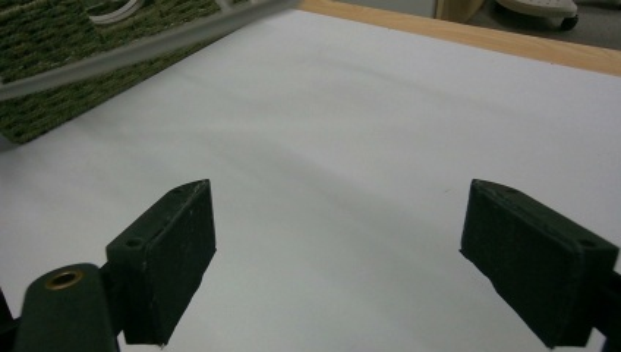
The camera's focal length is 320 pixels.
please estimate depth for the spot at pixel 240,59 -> about 43.8 cm
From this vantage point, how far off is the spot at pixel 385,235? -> about 22.9 cm
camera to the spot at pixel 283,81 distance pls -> about 38.6 cm
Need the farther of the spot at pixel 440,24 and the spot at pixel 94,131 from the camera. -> the spot at pixel 440,24
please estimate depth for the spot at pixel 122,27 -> about 39.0 cm
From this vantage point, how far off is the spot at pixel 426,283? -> about 20.2 cm
